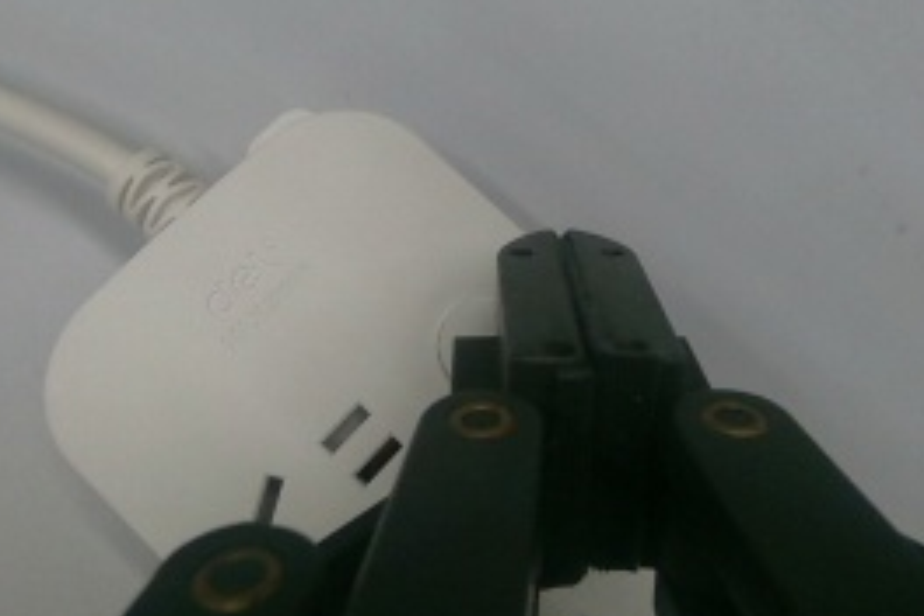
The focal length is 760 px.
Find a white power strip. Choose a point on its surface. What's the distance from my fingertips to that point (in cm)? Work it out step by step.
Where the fingertips would meet: pixel (535, 292), depth ≈ 11.2 cm
White power strip: pixel (246, 369), depth ≈ 11.3 cm
Ahead = object depth − fingertip depth = 11.3 − 11.2 = 0.1 cm
Right of the fingertips ≈ -4.3 cm
Down from the fingertips ≈ 1.1 cm
Total distance = √(ahead² + right² + down²) = √(0.1² + (-4.3)² + 1.1²) = 4.4 cm
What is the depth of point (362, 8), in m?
0.165
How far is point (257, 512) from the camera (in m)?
0.108
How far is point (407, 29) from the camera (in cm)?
16.5
